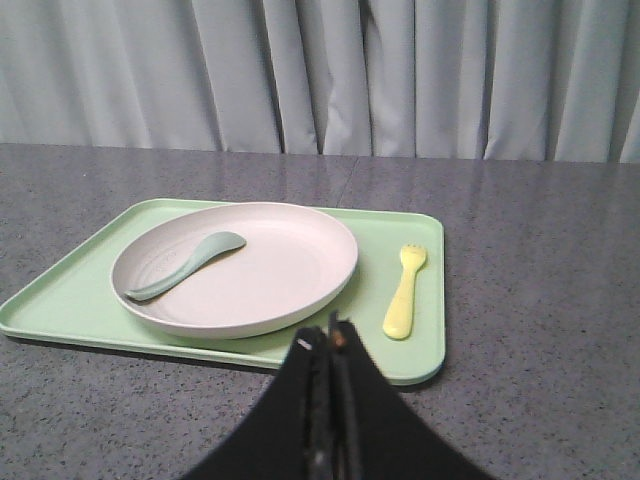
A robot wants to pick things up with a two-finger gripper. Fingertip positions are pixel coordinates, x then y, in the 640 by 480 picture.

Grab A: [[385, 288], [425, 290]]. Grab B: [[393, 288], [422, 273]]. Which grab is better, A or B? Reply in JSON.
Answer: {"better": "A", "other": "slips"}

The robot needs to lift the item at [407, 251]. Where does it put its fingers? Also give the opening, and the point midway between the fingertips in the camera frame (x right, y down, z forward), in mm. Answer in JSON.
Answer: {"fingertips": [[386, 288], [426, 293]], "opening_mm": 36, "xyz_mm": [82, 57, 449]}

